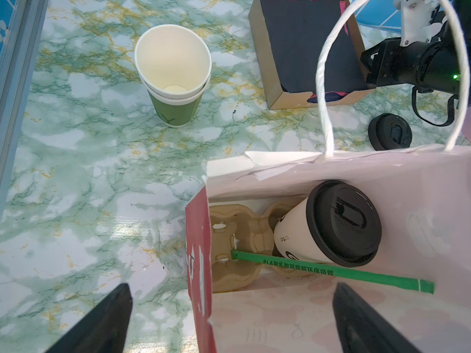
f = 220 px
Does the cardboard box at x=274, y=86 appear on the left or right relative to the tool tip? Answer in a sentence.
With the gripper as reference, the cardboard box at x=274, y=86 sits to the right.
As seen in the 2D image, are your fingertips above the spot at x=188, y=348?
Yes.
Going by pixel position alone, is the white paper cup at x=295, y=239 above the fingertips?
Yes.
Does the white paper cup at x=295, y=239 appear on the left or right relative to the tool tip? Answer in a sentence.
With the gripper as reference, the white paper cup at x=295, y=239 sits to the right.
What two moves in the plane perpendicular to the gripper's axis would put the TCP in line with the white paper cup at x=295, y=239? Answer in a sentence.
To center the white paper cup at x=295, y=239 on the tool axis, the gripper moves 8.2 centimeters right and 10.5 centimeters down.
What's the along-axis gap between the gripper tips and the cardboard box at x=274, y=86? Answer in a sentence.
Only counting the approach direction, the cardboard box at x=274, y=86 is forward of the fingertip plane by 35.7 centimeters.
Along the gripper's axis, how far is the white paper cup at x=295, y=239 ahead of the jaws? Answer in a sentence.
The along-axis distance from the fingertips to the white paper cup at x=295, y=239 works out to 14.3 centimeters.
